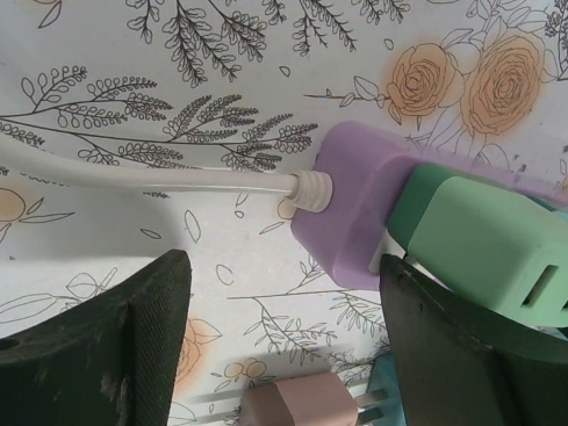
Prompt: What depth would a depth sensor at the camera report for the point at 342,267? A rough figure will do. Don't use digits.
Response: fifteen centimetres

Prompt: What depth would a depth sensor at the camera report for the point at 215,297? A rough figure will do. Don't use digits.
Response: seventeen centimetres

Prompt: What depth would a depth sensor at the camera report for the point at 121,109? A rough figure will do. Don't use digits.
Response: thirteen centimetres

